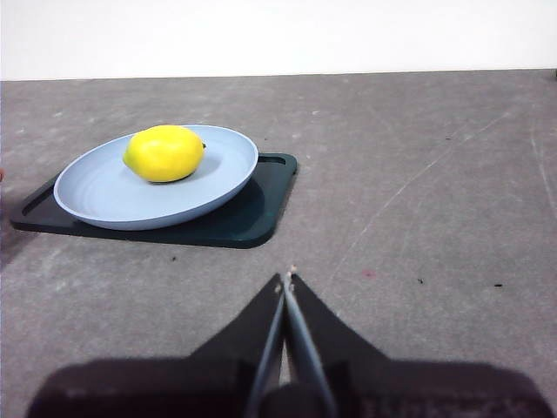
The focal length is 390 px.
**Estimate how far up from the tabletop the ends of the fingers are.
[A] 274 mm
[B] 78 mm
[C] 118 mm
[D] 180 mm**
C

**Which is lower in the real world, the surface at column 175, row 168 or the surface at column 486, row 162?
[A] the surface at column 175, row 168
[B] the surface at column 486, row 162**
B

